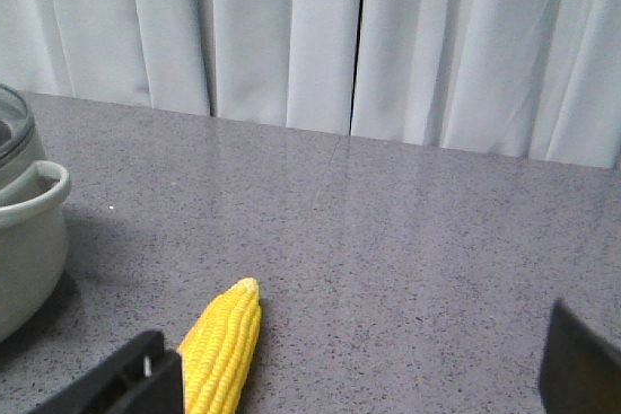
which direction does the lid located at (10, 119) need to be dragged to reach the corn located at (217, 350), right or left?
right
which way does the corn located at (217, 350) need to move to get to the pot located at (28, 186)? left or right?
left
With respect to the picture, does the corn located at (217, 350) head down or up to reach the pot located at (28, 186)?
up
Down or up in the picture: which way must the corn located at (217, 350) go to end up at the lid located at (10, 119)?
up
